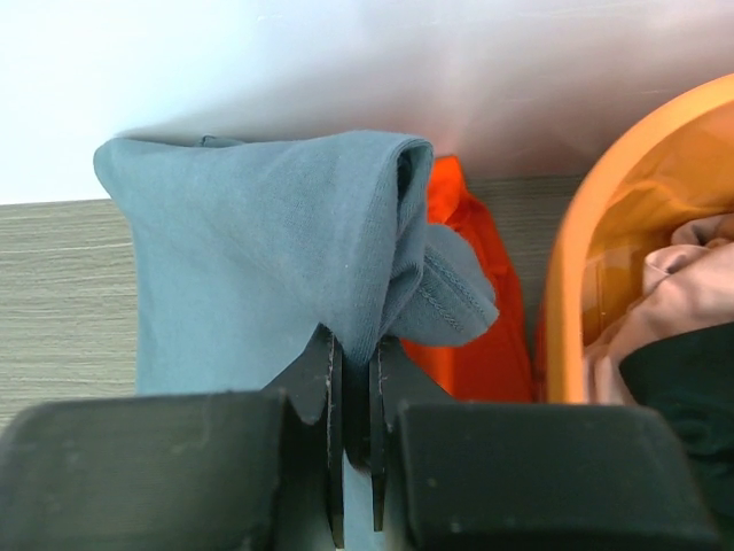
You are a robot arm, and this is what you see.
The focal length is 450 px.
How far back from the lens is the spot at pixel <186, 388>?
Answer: 281 millimeters.
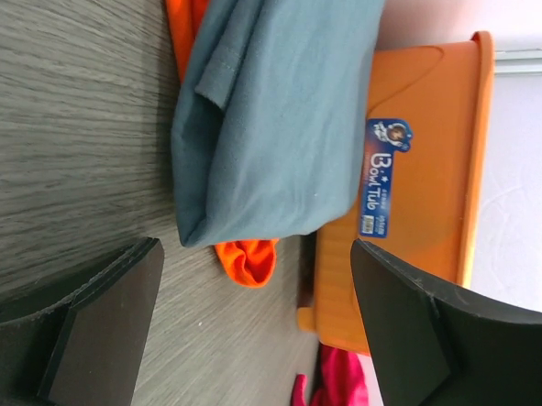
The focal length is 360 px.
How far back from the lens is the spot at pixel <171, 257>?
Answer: 166 millimeters.
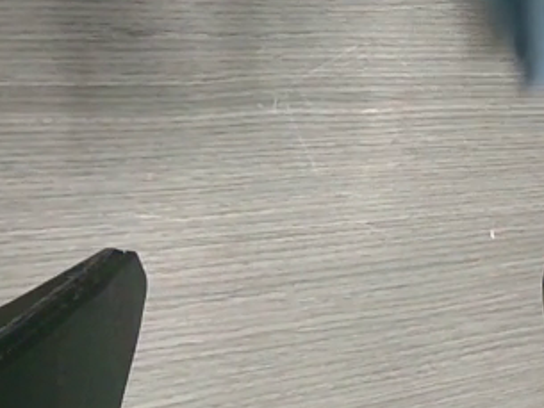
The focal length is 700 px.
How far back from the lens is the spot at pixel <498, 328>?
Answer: 278 millimeters.
